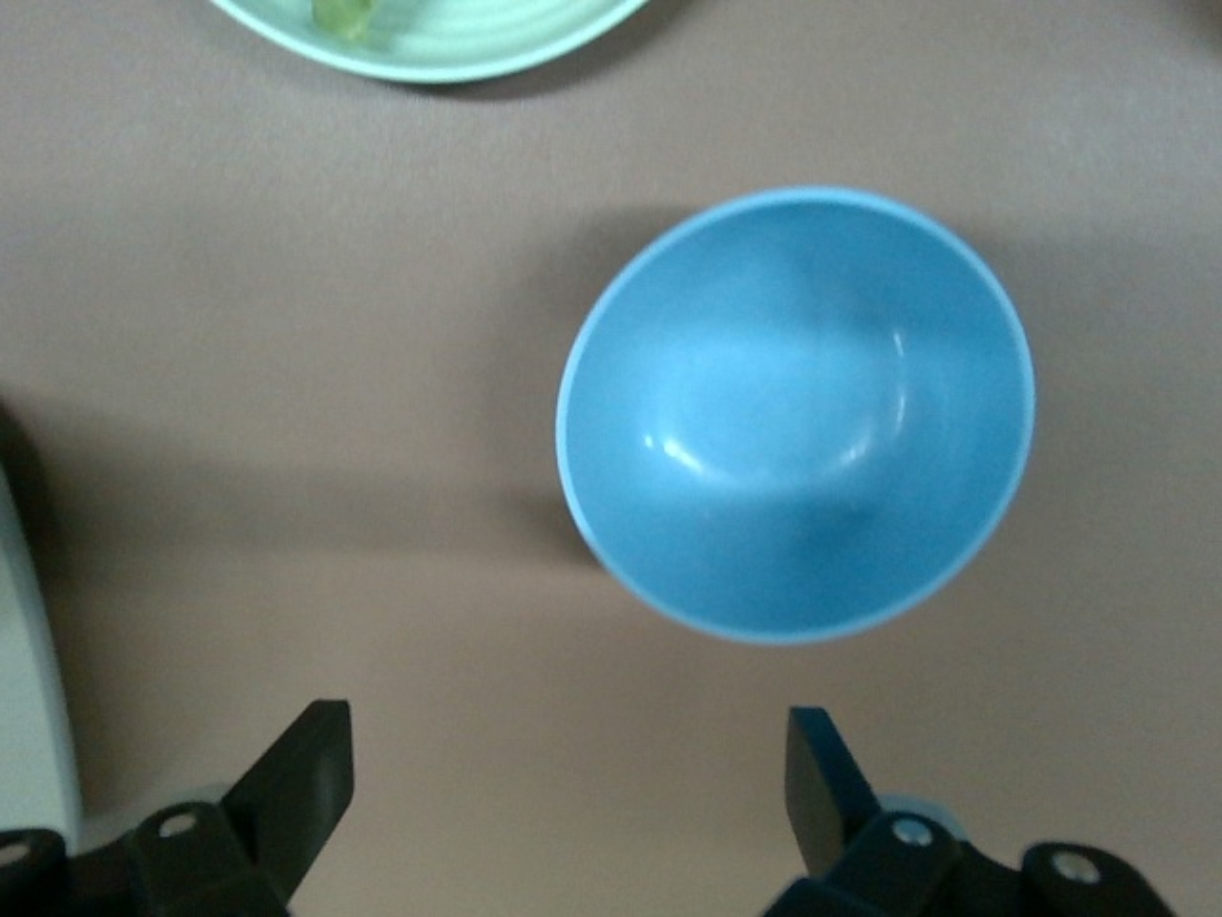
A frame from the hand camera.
> need width of the blue bowl seen at column 795, row 415
I need it in mm. Return JSON.
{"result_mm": 134}
> Report the depth value at the blue bowl seen at column 795, row 415. I need it in mm. Return JSON.
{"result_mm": 259}
